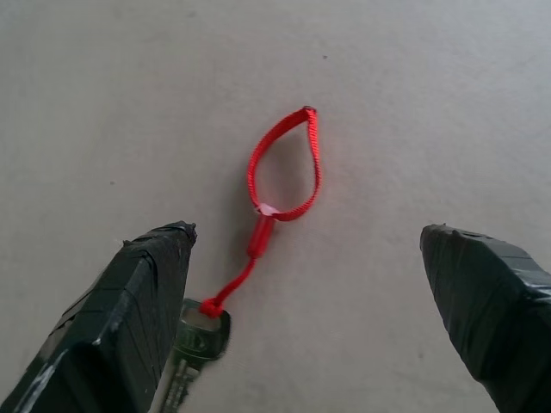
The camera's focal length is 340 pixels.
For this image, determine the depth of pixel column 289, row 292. Close to 13.3 cm.
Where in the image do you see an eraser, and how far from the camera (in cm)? I can't tell, because I don't see any eraser.
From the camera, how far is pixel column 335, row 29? I'd estimate 16.9 cm.
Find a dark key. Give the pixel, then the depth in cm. column 193, row 348, 12.8 cm
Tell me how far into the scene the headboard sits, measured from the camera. This photo doesn't show any headboard.
